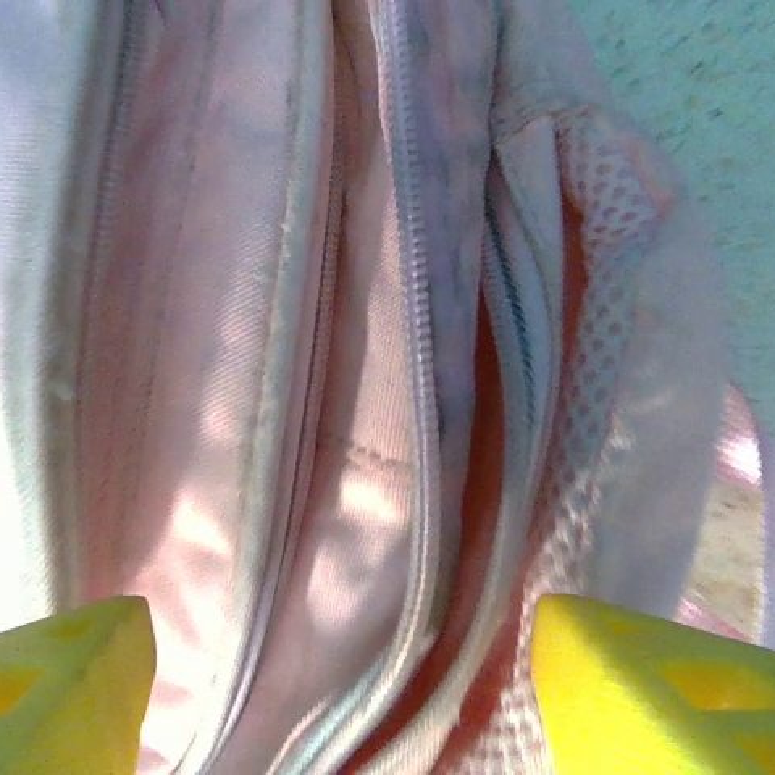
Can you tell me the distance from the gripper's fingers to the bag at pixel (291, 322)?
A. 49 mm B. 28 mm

A

